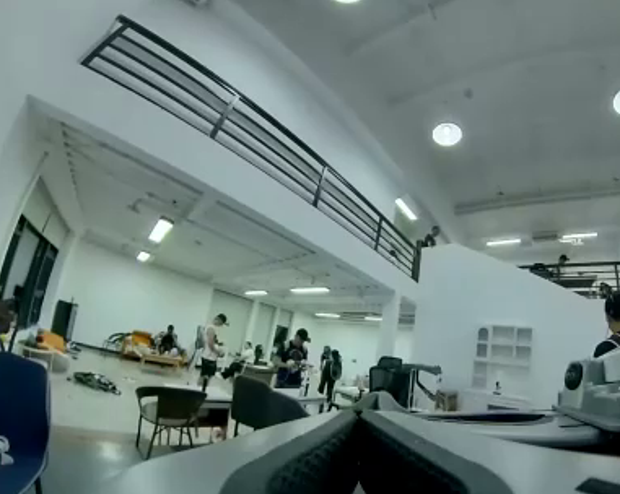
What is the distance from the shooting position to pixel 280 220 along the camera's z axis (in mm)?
3078

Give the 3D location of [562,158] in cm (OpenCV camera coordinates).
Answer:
(615.7, -260.7, 426.0)

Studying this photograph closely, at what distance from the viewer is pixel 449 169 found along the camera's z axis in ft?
20.71

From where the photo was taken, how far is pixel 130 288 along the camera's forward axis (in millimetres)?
6017

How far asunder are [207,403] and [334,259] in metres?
2.56

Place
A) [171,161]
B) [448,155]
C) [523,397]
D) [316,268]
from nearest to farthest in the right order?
[171,161] → [523,397] → [316,268] → [448,155]

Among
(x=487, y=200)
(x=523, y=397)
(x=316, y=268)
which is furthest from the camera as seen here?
(x=487, y=200)

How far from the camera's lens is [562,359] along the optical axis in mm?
2487

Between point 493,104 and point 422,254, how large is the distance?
381.8cm

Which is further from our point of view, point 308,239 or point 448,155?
point 448,155

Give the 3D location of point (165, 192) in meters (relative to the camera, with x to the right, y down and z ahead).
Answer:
(-2.049, -0.805, 3.397)

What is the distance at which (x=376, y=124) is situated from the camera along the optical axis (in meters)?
4.92

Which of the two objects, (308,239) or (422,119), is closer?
(308,239)

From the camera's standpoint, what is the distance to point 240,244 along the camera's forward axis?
4.66 meters

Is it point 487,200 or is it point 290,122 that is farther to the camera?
point 487,200

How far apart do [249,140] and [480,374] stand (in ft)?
17.39

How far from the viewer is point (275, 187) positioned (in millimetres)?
3081

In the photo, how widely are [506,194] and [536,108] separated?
314.1cm

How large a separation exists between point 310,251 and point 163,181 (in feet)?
8.17

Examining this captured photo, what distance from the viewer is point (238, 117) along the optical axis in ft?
10.12

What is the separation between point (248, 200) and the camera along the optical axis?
2820mm

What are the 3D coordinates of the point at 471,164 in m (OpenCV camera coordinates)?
(4.270, -2.420, 5.838)

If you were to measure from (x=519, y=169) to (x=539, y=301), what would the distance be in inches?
159.61
